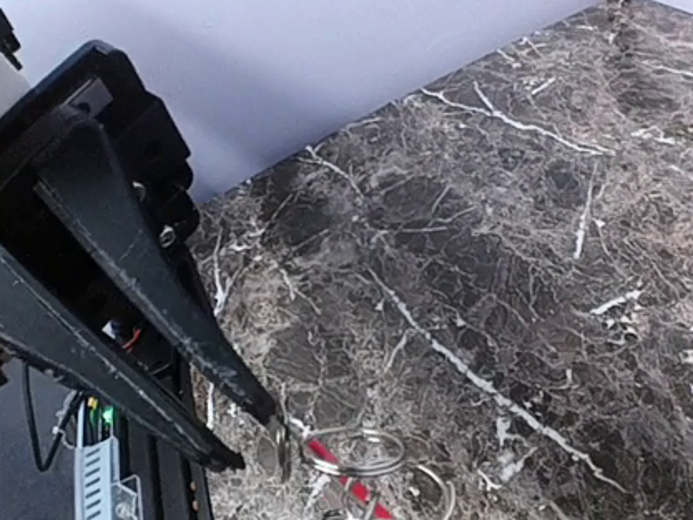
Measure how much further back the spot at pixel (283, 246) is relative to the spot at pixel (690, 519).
0.313 metres.
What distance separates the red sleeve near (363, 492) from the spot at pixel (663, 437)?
0.186 metres.
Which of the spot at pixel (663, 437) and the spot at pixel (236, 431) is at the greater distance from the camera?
The spot at pixel (236, 431).
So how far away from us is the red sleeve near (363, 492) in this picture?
0.337 metres.
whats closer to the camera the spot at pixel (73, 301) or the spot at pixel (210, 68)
The spot at pixel (73, 301).
